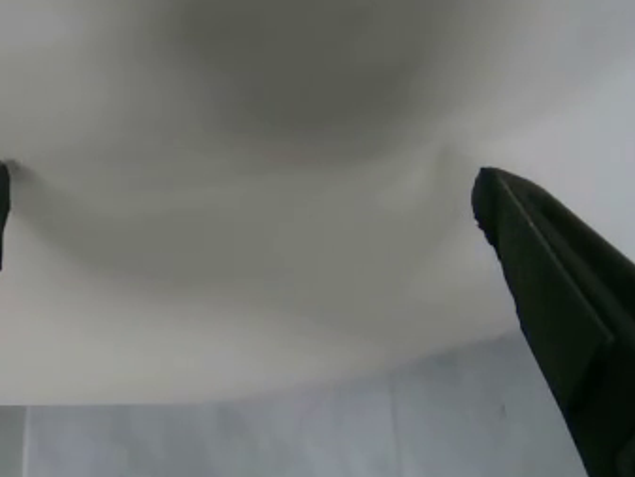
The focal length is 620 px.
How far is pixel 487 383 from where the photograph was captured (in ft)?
2.19

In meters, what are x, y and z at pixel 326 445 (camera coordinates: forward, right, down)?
(0.720, 0.008, 0.229)

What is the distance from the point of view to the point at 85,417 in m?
0.85

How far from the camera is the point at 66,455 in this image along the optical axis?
85.7cm

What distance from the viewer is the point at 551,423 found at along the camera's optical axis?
2.110 feet

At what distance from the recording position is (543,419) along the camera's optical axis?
64.5 centimetres

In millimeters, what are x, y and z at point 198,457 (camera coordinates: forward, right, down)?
(782, -149, 273)

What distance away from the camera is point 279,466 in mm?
739

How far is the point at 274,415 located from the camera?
2.466ft

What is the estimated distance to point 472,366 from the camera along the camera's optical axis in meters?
0.68

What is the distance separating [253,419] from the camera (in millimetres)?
761
